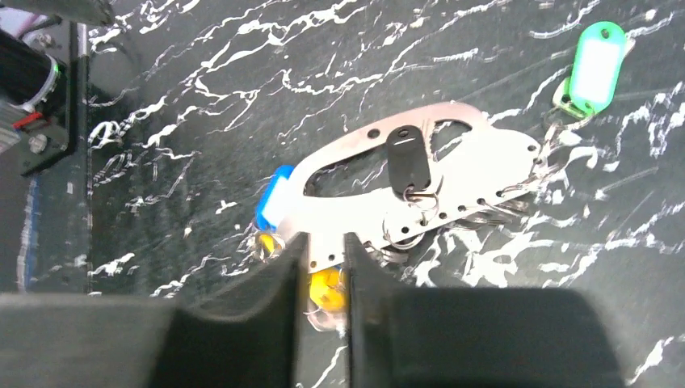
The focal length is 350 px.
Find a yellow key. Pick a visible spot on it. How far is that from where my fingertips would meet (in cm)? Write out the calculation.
Where the fingertips would meet: pixel (324, 239), depth ≈ 14.9 cm
Yellow key: pixel (327, 287), depth ≈ 18.5 cm
Ahead = object depth − fingertip depth = 18.5 − 14.9 = 3.6 cm
Right of the fingertips ≈ 0.0 cm
Down from the fingertips ≈ 3.0 cm
Straight-line distance = √(ahead² + right² + down²) = √(3.6² + 0.0² + 3.0²) = 4.7 cm
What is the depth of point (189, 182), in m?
0.267
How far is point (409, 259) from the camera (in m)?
0.193
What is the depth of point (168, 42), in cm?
33.2
